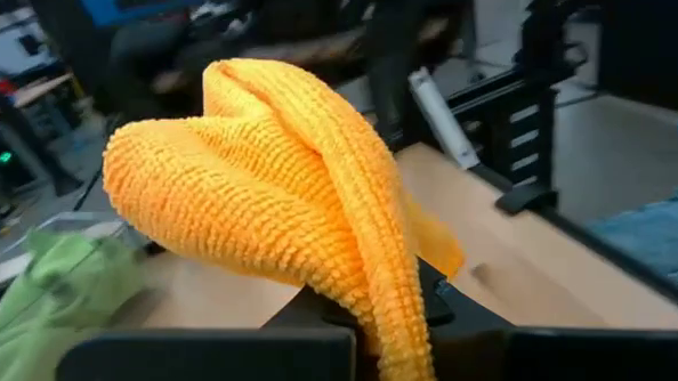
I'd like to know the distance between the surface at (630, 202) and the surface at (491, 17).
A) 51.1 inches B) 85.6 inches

B

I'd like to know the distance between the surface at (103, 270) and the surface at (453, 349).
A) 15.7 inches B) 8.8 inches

A

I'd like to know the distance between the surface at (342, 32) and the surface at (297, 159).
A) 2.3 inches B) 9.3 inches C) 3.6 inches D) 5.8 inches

D

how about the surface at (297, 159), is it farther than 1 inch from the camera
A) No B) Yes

B

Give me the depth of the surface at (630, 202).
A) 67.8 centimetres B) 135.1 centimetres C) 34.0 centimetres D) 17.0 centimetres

B

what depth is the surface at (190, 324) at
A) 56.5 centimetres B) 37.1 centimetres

B

